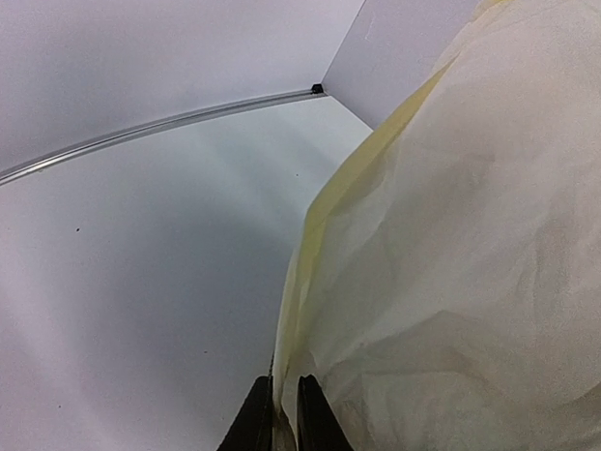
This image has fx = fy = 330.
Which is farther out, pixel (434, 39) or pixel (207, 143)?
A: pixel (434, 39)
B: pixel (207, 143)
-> A
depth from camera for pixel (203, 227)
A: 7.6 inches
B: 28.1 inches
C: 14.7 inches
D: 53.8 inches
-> C
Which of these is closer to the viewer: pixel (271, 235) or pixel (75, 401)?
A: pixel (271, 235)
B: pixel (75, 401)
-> B
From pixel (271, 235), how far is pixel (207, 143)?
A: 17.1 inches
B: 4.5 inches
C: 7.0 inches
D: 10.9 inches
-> C
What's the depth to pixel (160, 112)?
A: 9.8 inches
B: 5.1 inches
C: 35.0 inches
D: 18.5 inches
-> D
